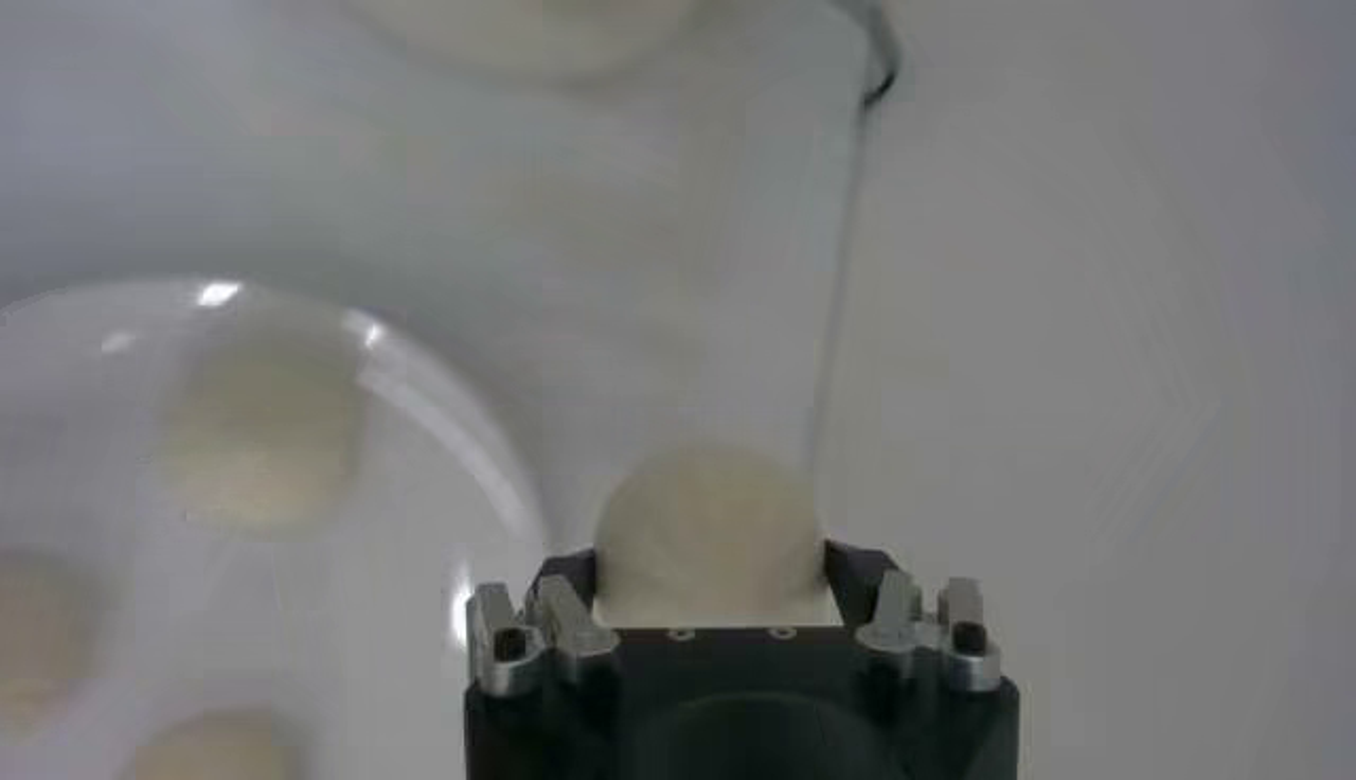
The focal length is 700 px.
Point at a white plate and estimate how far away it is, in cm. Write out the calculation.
Position in the image: (308, 626)
Edges: (272, 293), (272, 706)
Size in the image = 706 - 293 = 413 px
True size ≈ 19.8 cm
Depth = focal length · true size / size in the image = 700 · 19.8 / 413 = 33.6 cm
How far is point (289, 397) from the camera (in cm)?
33.6
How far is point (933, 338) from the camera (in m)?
0.543
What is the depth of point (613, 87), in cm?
42.2
